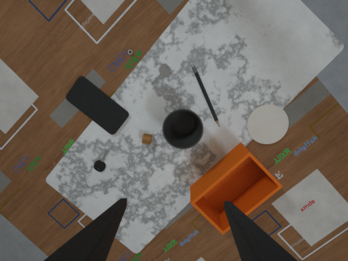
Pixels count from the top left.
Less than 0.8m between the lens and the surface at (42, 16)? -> yes
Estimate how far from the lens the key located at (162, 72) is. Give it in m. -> 0.501m
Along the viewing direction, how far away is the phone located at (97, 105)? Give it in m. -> 0.520m
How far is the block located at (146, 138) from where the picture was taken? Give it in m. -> 0.516m
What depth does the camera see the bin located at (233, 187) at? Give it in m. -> 0.543m
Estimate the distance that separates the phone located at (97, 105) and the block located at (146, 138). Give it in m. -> 0.138m
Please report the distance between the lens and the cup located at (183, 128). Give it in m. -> 0.522m
